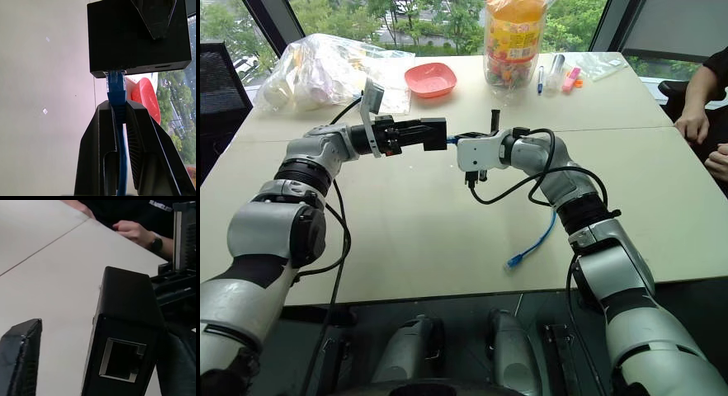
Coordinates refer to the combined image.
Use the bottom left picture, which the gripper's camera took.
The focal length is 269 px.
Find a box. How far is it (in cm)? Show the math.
Position in the image: (121, 368)
Edge pixels: (87, 357), (152, 371)
Size in pixels = √((152 - 87)² + (371 - 357)²) = 66 px
Actual size ≈ 2.2 cm
Distance from the camera = focal length · actual size / size in pixels = 269 · 2.2 / 66 = 9.0 cm
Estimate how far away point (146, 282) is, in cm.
11.4
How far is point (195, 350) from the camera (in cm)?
7.2
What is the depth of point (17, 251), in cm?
41.9
